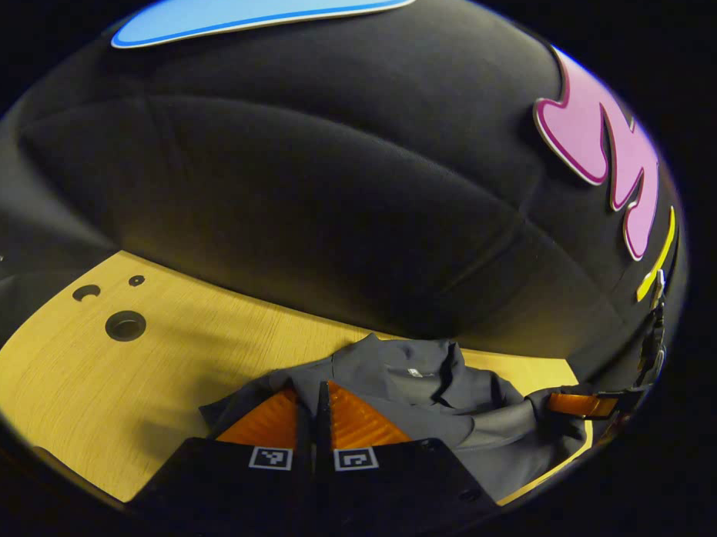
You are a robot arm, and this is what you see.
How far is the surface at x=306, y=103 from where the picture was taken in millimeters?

127mm.

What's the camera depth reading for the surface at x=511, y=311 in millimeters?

287mm.

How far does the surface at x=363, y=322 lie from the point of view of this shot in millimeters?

322mm.

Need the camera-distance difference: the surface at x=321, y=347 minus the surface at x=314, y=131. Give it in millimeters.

156mm.

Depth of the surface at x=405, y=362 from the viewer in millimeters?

303mm.

